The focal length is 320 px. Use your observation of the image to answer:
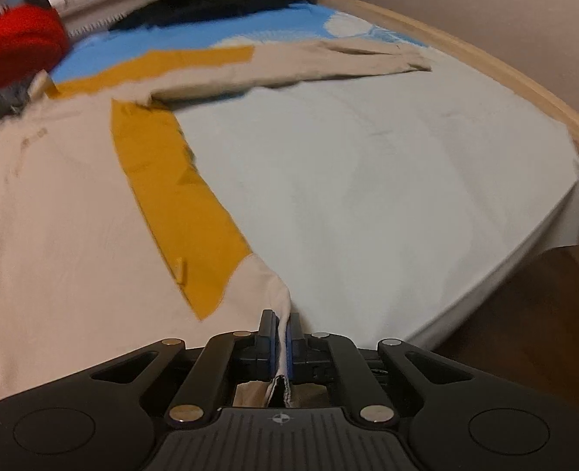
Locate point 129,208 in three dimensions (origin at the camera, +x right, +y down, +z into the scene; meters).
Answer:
(-0.159, -0.028, 0.296)

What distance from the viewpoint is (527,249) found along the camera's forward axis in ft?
0.92

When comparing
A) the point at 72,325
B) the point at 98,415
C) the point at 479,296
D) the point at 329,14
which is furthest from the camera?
the point at 329,14

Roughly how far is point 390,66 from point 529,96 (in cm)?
30.4

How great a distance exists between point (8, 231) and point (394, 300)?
1.380 feet

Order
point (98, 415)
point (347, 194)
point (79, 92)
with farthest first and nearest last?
point (79, 92) > point (347, 194) > point (98, 415)

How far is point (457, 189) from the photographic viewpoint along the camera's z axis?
1.068 feet

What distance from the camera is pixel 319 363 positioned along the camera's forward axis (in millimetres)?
90

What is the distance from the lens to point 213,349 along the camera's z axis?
8.6 cm

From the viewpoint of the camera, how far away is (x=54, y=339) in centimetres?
20.4

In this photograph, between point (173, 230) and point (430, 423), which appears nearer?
point (430, 423)

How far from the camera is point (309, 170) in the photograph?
34.1cm

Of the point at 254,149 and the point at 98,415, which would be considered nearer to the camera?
the point at 98,415

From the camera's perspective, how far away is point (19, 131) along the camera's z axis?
1.302 ft

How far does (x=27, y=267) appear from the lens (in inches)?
9.67

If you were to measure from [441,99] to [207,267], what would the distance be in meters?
0.46

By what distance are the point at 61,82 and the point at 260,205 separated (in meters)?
0.59

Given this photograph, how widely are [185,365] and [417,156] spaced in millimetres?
359

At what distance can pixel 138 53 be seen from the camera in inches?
25.24

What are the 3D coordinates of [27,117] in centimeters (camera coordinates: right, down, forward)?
(-50.1, -23.2, 44.0)

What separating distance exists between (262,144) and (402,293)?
0.23 metres

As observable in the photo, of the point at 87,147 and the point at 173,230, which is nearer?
the point at 173,230

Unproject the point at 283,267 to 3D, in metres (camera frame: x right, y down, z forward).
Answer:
(-0.005, 0.026, 0.263)
